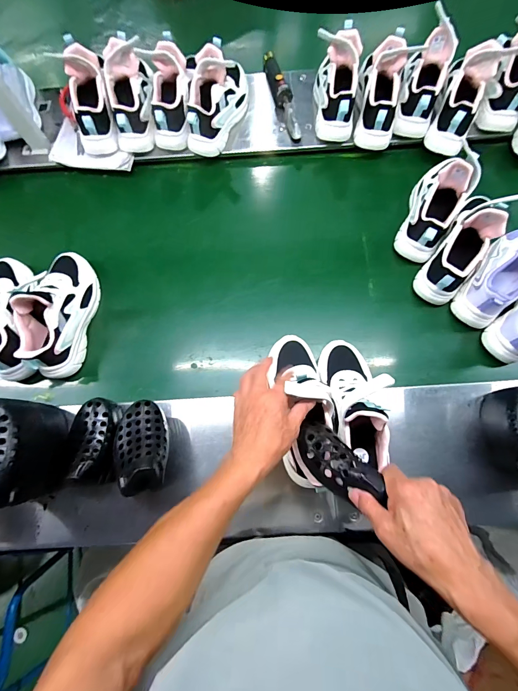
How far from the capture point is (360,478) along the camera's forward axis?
391mm

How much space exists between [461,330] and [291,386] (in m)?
0.44

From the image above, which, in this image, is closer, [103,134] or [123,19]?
[103,134]

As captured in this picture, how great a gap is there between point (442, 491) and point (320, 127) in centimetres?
76.3

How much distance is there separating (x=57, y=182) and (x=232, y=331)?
57.0 centimetres

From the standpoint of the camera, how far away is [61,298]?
600mm

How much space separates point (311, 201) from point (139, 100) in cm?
43.0

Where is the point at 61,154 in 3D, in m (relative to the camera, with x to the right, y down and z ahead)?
(-0.456, -0.439, 0.734)

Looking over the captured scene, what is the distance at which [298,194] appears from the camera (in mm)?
729

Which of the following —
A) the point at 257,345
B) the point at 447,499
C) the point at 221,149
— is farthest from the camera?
the point at 221,149

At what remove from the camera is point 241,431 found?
406 millimetres

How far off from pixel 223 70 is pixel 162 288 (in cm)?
46.3

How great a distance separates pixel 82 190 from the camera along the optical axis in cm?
76.1

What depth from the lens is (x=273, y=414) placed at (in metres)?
0.40

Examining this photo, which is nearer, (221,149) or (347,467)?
(347,467)

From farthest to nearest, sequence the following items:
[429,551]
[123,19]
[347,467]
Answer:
[123,19]
[347,467]
[429,551]

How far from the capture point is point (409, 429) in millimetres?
603

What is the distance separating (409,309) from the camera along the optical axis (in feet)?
2.22

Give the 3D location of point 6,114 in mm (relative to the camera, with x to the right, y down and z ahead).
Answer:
(-519, -474, 654)

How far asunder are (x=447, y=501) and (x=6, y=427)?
564 mm

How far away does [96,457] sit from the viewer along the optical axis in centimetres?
50.3

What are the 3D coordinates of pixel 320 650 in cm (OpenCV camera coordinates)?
(4.6, 23.1, 24.1)

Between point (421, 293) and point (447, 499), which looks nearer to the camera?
point (447, 499)
